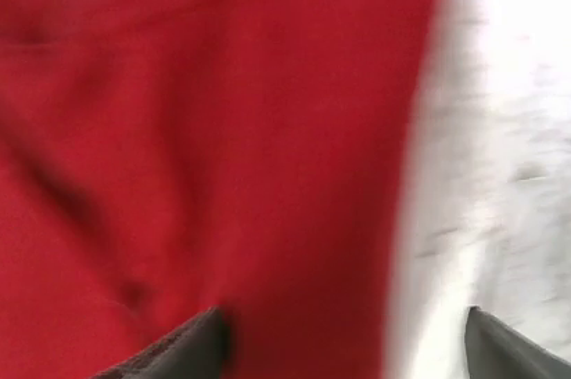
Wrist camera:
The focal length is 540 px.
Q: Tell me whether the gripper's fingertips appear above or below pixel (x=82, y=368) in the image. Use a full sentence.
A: The gripper's fingertips appear above pixel (x=82, y=368) in the image.
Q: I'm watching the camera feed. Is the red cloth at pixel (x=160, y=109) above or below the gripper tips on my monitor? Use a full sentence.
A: In the 2D image, the red cloth at pixel (x=160, y=109) is above the gripper tips.
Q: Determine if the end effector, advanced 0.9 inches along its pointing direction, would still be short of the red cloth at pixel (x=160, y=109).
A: Yes
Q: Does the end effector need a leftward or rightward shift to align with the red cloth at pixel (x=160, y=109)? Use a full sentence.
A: The side of the gripper that the red cloth at pixel (x=160, y=109) is on is the left.
